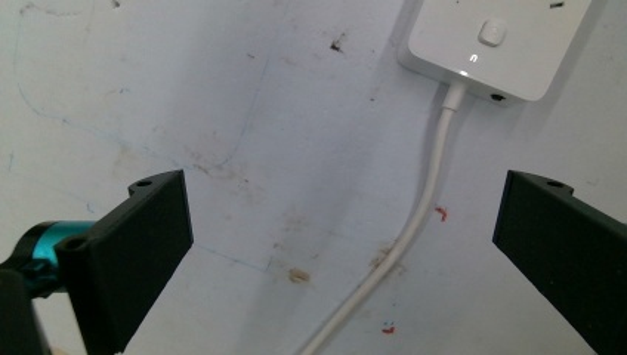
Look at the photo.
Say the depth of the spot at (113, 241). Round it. 0.06 metres
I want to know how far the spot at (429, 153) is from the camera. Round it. 0.22 metres
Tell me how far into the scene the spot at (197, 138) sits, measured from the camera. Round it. 0.23 metres
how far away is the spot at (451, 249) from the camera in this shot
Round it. 0.23 metres
